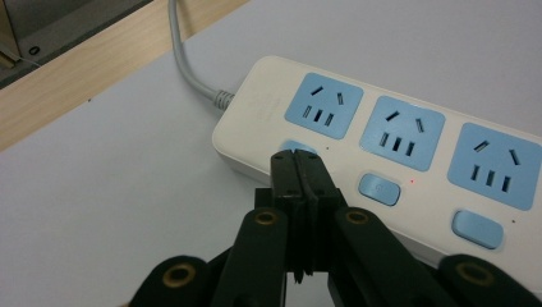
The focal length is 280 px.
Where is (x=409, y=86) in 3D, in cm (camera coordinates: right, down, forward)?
(9.3, -4.5, 18.4)

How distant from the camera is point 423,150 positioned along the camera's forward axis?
13.5cm

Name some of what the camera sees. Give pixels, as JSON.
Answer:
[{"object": "grey cord", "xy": [180, 62]}]

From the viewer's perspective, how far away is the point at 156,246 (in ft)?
0.545

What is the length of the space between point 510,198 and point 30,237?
272 mm

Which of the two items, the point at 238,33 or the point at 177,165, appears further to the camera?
the point at 238,33

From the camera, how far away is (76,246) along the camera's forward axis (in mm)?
173

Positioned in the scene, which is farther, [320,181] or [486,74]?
[486,74]

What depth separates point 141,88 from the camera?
0.216m

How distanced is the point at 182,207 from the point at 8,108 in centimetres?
22.4

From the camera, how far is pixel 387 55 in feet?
0.643

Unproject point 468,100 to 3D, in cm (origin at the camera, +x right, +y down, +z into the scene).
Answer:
(12.6, -3.4, 17.5)

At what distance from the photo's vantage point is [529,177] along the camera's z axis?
0.124m

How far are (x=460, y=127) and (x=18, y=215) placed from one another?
0.905ft

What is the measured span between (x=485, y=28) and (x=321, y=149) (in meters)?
0.161

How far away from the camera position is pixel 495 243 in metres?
0.115

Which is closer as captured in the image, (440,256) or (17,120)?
(440,256)

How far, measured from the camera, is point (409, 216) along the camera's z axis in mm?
125
